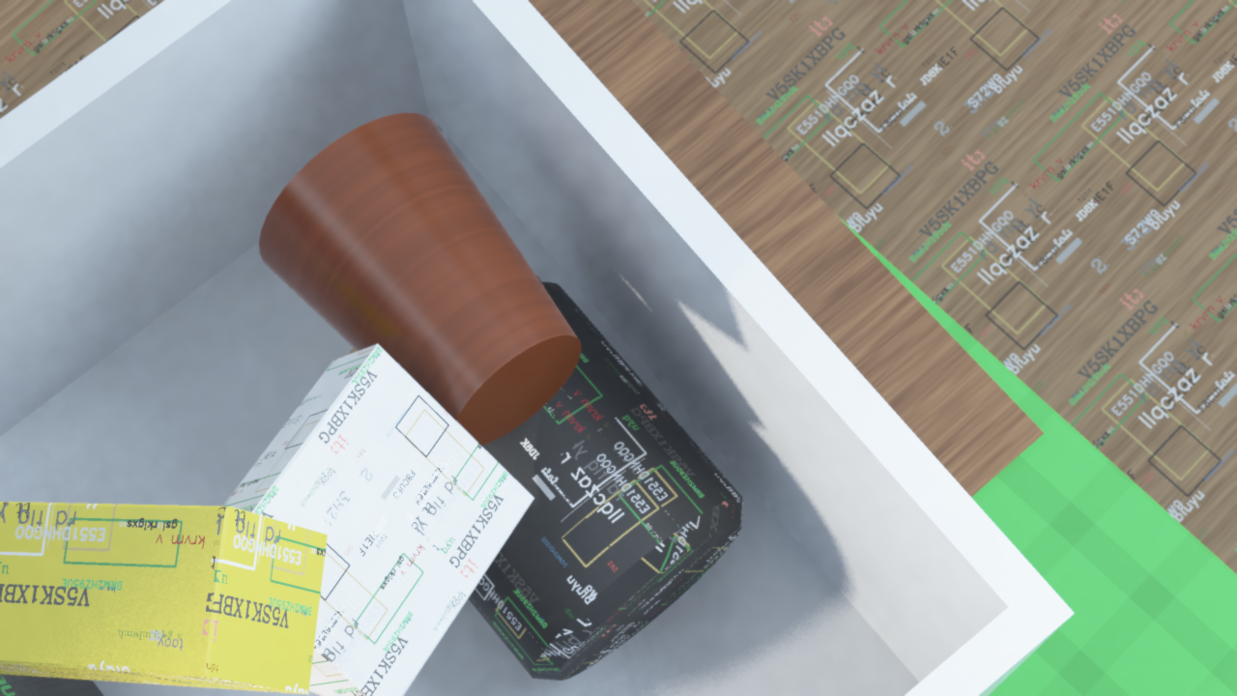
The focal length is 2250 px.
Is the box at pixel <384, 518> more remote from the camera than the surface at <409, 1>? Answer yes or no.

No.

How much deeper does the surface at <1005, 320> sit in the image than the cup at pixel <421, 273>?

Around 104.6 centimetres.

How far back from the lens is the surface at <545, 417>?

Around 69.7 centimetres.

